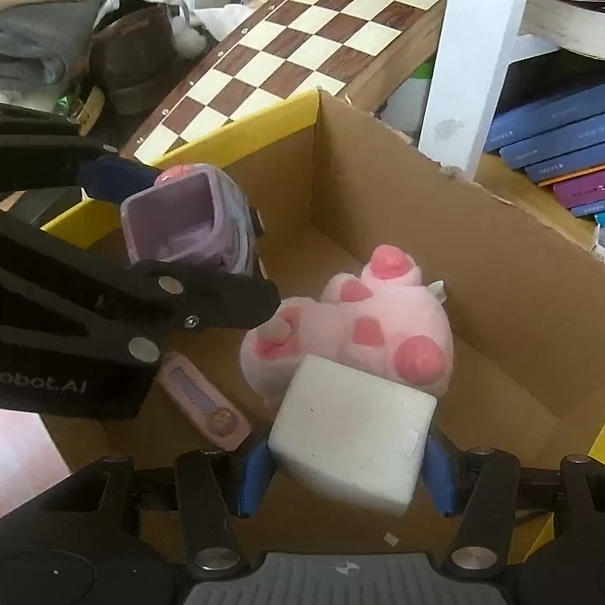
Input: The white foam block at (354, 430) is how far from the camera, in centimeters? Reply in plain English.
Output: Looking through the camera, the white foam block at (354, 430) is about 12.6 cm away.
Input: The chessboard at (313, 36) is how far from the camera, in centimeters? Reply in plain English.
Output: Looking through the camera, the chessboard at (313, 36) is about 27.4 cm away.
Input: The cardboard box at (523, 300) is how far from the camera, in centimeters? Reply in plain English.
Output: Looking through the camera, the cardboard box at (523, 300) is about 22.0 cm away.
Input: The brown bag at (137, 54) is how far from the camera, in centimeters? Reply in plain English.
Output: Looking through the camera, the brown bag at (137, 54) is about 28.0 cm away.
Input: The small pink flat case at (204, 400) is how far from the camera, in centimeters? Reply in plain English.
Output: Looking through the camera, the small pink flat case at (204, 400) is about 22.7 cm away.
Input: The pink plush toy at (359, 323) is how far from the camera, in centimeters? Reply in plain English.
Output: Looking through the camera, the pink plush toy at (359, 323) is about 20.0 cm away.
